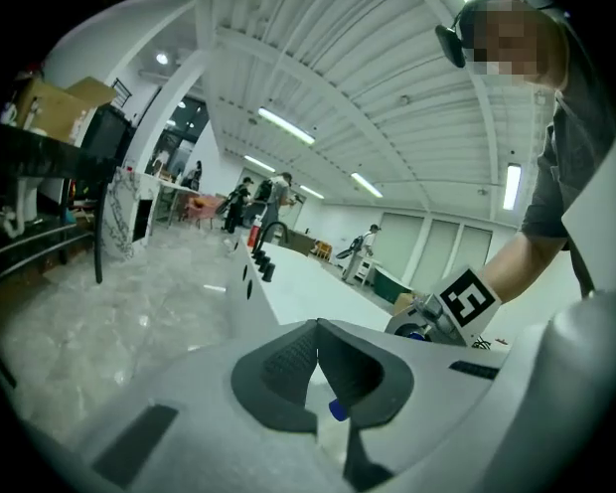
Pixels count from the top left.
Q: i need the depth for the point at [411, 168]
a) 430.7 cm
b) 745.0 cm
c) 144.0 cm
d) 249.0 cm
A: d) 249.0 cm
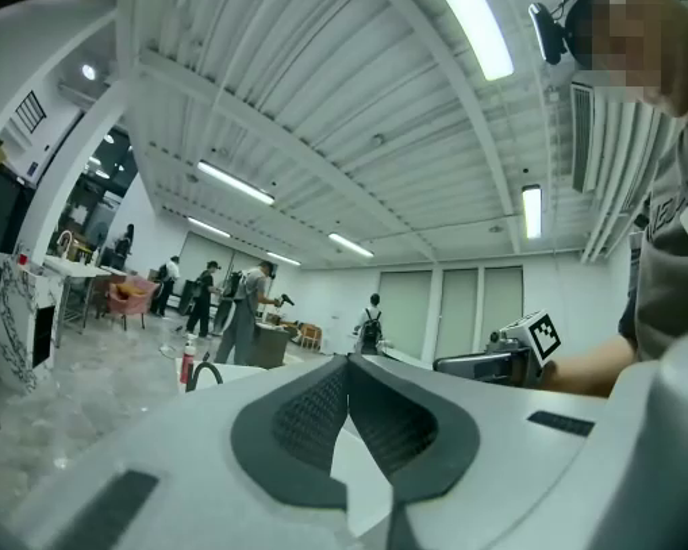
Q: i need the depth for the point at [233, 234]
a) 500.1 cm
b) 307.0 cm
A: a) 500.1 cm
